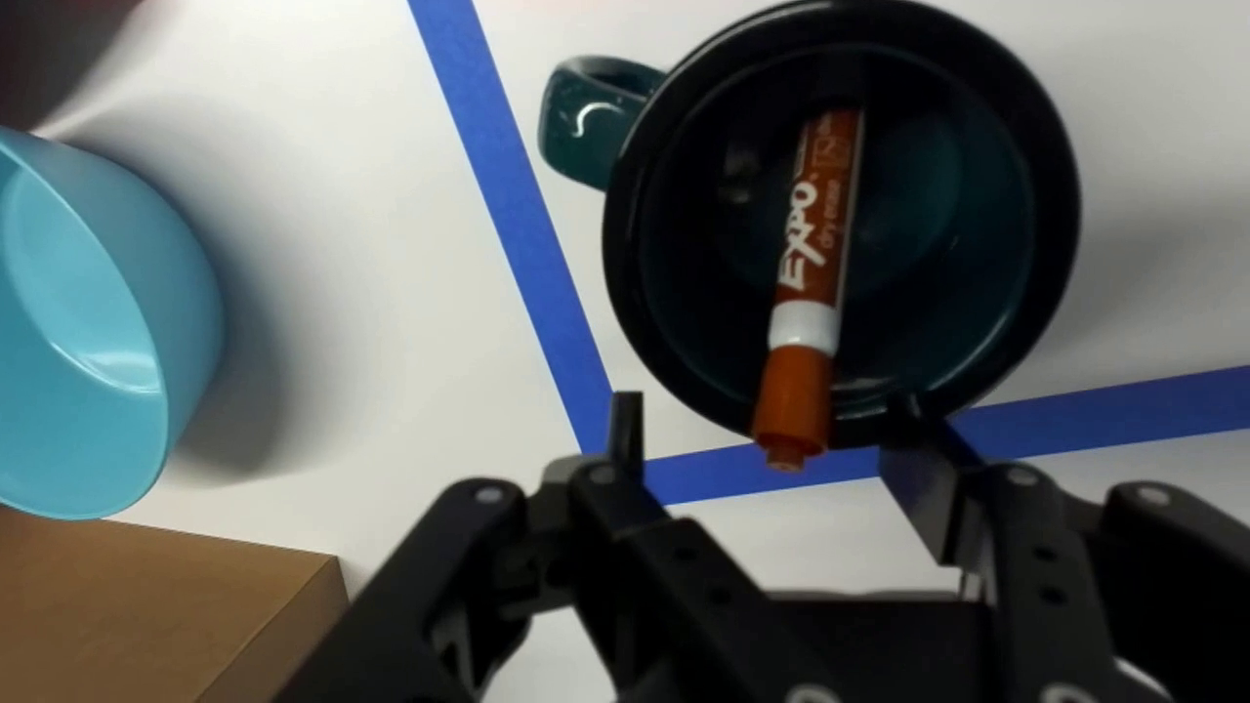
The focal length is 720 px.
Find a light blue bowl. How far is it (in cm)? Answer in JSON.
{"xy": [177, 323], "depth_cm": 27.6}
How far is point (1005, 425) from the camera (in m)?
0.263
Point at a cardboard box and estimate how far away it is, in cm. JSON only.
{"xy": [145, 626], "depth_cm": 33.6}
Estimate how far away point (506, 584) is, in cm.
11.3
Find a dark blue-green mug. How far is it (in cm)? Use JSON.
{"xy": [1056, 186], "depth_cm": 14.4}
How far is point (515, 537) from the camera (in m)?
0.112
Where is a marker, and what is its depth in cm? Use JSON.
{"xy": [819, 226], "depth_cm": 18.2}
